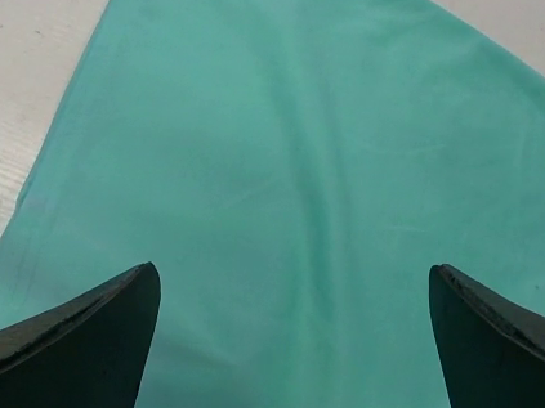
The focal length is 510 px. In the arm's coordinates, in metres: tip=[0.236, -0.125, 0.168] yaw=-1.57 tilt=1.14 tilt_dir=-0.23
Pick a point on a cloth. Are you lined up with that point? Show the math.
Cloth: pixel (284, 131)
Going straight down, the gripper lands at: (185, 292)
Offset right in the picture ≈ 0.056 m
Offset up in the picture ≈ 0.104 m
Picture right, in the arm's axes = (cos(yaw), sin(yaw)) = (cos(-1.57), sin(-1.57)) = (0.001, -1.000)
Picture up, in the arm's axes = (-sin(yaw), cos(yaw)) = (1.000, 0.001)
Move = offset right × picture right + offset up × picture up = 0.056 × (0.001, -1.000) + 0.104 × (1.000, 0.001) = (0.104, -0.056) m
Goal = tip + move = (0.236, -0.125) + (0.104, -0.056) = (0.340, -0.181) m
Length of the move = √(0.104² + (-0.056)²) = 0.118 m
Lined up (within 0.02 m)? 0.118 ≥ 0.02, so no
